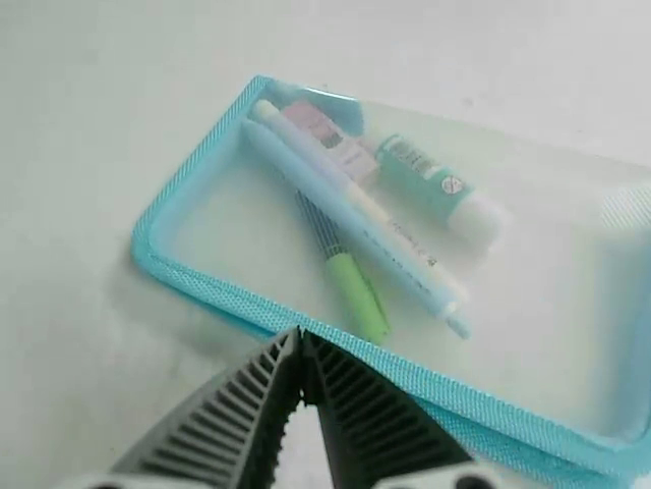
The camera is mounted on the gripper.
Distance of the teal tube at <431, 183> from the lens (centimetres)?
23.0 centimetres
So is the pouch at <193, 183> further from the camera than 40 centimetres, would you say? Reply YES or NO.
NO
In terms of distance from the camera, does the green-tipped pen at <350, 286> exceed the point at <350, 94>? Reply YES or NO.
NO
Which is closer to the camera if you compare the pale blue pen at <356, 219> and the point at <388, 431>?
The point at <388, 431>
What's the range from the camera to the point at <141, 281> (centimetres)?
22.2 centimetres
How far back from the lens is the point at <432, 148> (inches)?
9.8 inches
